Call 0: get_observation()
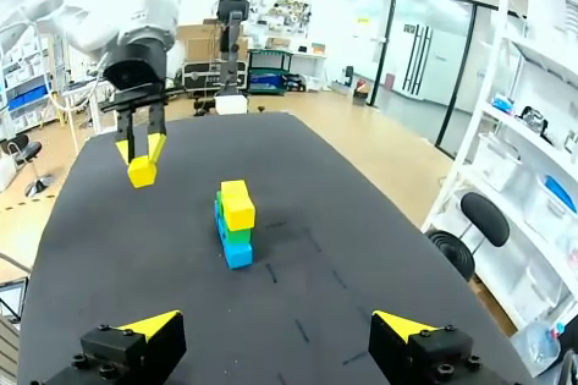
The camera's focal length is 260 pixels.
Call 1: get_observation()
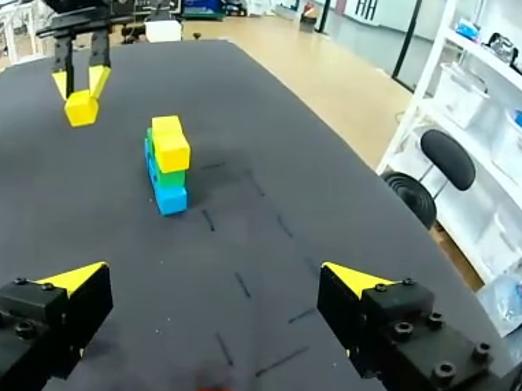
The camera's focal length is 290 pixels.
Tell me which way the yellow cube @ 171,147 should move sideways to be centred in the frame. right
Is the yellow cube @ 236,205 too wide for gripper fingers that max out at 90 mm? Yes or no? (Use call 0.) No
